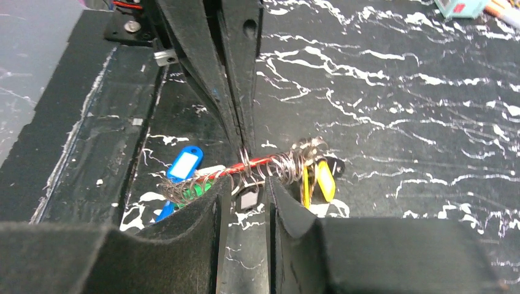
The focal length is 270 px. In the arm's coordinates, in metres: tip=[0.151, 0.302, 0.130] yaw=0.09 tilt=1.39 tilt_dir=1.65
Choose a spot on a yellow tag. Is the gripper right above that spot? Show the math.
Yellow tag: at (324, 177)
Where the gripper would land: (241, 228)
Offset right in the image ≈ 0.074 m
Offset up in the image ≈ 0.040 m
Image right, in the arm's axes = (cos(yaw), sin(yaw)) = (cos(0.09), sin(0.09)) = (0.996, 0.090)
Image up, in the arm's axes = (-sin(yaw), cos(yaw)) = (-0.090, 0.996)
Move = offset right × image right + offset up × image up = 0.074 × (0.996, 0.090) + 0.040 × (-0.090, 0.996) = (0.070, 0.046) m
New position = tip + move = (0.151, 0.302) + (0.070, 0.046) = (0.221, 0.348) m
Length of the move = √(0.070² + 0.046²) = 0.084 m
Lined up (within 0.02 m)? 0.084 ≥ 0.02, so no
